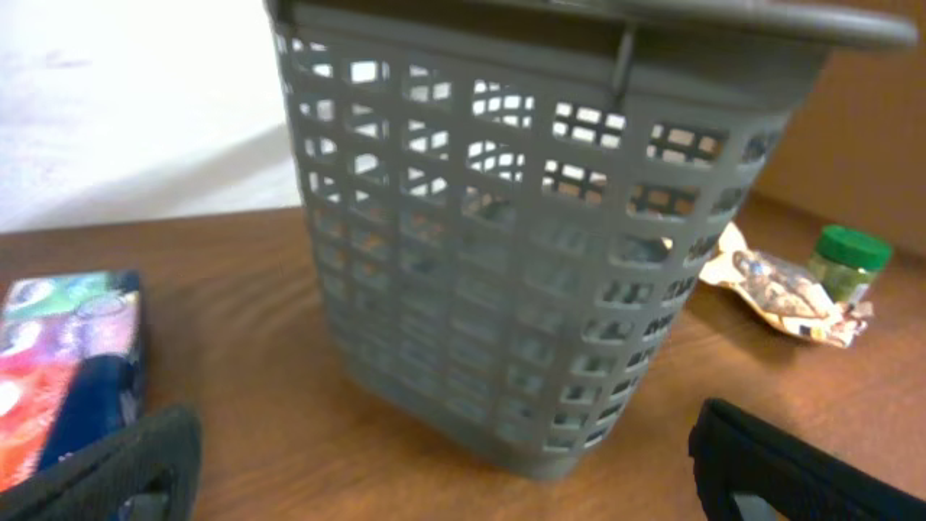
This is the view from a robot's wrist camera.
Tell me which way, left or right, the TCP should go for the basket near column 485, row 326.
Right, that's it.
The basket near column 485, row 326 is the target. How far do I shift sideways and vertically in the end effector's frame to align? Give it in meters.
It's 0.011 m right and 0.066 m down in the gripper's frame.
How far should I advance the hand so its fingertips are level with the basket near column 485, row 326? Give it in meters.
Estimated 0.135 m.
